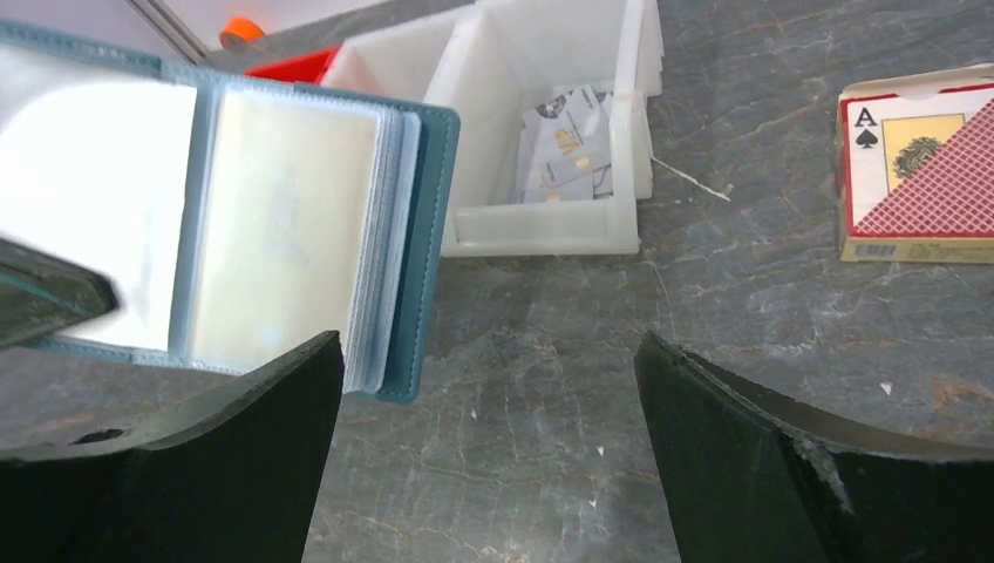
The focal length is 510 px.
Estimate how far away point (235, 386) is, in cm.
10.1
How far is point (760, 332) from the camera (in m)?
0.242
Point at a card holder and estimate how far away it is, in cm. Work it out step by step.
Pixel: (402, 210)
Endpoints: (184, 366), (229, 75)
Size in the image = √((229 - 184)² + (366 - 75)²) = 294 px
True size ≈ 9.7 cm
Distance = focal length · true size / size in the image = 510 · 9.7 / 294 = 16.8 cm
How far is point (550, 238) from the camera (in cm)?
27.8
